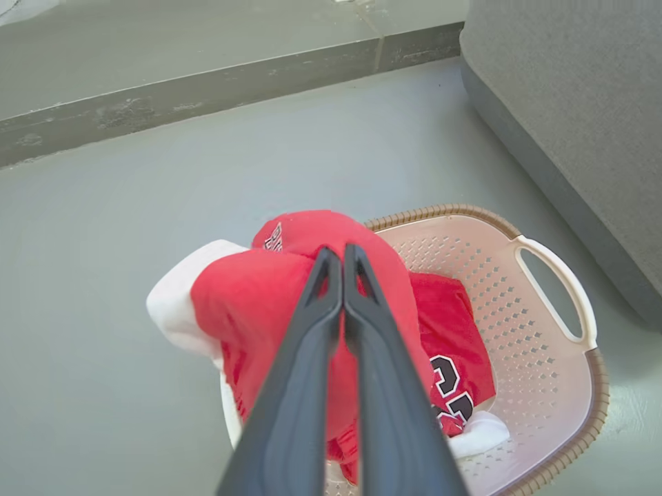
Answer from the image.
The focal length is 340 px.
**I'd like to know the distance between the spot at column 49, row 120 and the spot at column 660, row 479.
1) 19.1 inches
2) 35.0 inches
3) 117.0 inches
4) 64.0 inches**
2) 35.0 inches

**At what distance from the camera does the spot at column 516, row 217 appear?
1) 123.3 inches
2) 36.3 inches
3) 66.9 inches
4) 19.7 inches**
4) 19.7 inches

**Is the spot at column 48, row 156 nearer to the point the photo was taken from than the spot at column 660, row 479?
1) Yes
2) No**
2) No

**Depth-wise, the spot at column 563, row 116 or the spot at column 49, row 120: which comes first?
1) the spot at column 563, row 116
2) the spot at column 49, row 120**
1) the spot at column 563, row 116

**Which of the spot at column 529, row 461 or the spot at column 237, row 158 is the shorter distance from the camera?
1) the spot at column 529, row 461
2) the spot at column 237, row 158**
1) the spot at column 529, row 461

